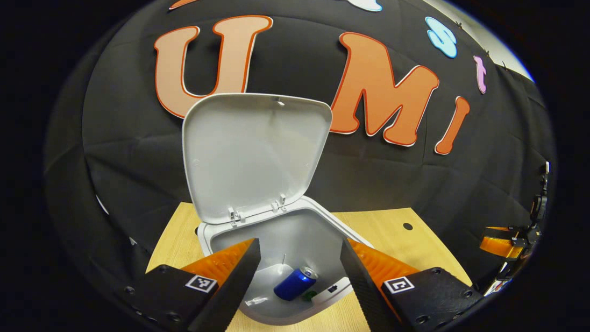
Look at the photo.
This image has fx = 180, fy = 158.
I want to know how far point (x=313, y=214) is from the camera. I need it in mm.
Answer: 310 millimetres
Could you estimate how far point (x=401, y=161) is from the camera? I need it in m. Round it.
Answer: 0.52 metres
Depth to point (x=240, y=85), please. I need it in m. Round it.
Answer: 0.32 metres
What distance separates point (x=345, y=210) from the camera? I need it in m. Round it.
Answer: 0.66 metres
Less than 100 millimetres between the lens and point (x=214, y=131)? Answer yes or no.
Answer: no
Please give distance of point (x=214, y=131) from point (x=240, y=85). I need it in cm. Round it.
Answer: 24 centimetres
